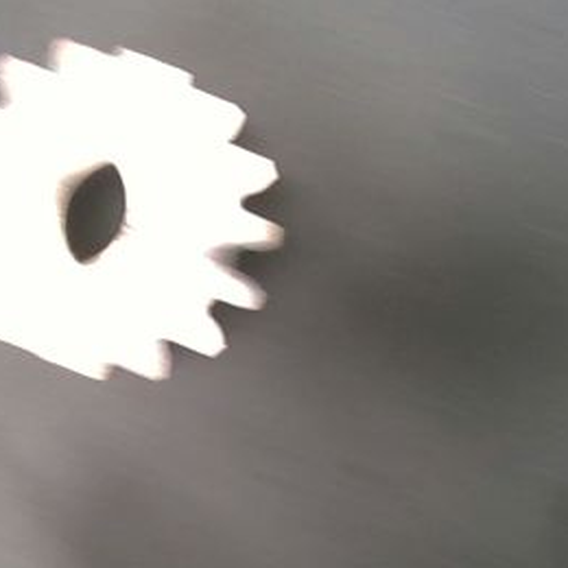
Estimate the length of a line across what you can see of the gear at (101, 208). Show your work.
Actual span ~ 4.5 cm
Edges: (39, 354), (163, 65)
Span in pixels = sqrt((163 - 39)**2 + (354 - 65)**2) = 314 px
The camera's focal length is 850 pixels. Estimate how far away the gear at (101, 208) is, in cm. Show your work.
Distance = focal length * actual span / span in pixels = 850 * 4.5 / 314 = 12.2 cm
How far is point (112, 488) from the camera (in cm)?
13.6
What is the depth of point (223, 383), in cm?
13.1
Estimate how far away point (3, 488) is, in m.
0.139
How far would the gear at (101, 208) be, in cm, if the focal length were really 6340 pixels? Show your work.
Distance = focal length * actual span / span in pixels = 6340 * 4.5 / 314 = 90.9 cm
